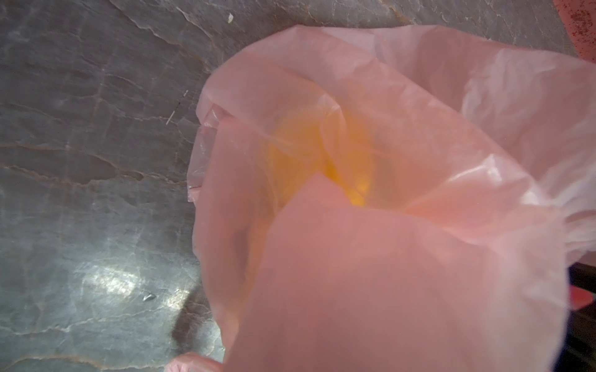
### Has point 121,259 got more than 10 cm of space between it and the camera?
yes

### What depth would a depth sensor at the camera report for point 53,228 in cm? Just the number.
11.4

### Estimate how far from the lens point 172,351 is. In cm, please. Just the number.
13.9

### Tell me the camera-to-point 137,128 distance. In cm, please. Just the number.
12.7

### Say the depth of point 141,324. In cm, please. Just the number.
13.2

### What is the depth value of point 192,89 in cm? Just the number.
13.8

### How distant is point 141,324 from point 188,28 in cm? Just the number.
18.0

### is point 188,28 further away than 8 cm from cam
yes

